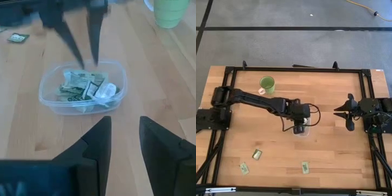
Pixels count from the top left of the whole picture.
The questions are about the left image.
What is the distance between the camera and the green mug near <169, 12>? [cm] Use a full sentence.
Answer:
The estimated depth of the green mug near <169, 12> from the camera is 41.2 centimetres.
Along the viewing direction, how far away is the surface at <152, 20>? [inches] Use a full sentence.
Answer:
The surface at <152, 20> appears at a camera distance of 18.9 inches.
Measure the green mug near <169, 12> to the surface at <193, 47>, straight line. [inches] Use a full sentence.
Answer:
The actual distance between the green mug near <169, 12> and the surface at <193, 47> is close to 4.0 inches.
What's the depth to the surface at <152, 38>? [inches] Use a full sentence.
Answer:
The depth of the surface at <152, 38> is 16.9 inches.
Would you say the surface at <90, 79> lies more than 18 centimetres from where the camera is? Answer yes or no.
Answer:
Yes.
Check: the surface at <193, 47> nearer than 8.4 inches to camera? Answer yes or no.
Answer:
No.
